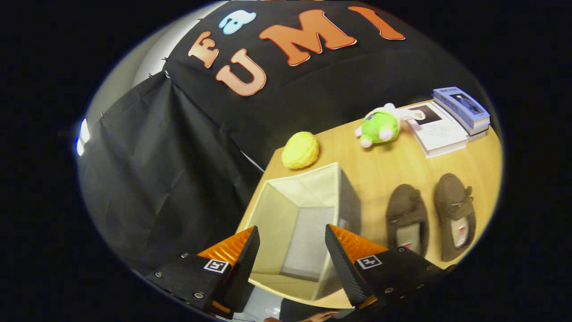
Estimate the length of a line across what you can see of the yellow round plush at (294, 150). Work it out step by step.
Real size ≈ 14.0 cm
Endpoints: (282, 152), (318, 147)
Size in pixels = √((318 - 282)² + (152 - 147)²) = 36 px
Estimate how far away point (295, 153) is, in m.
0.532
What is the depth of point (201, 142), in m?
0.868
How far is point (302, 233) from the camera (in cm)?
36.2
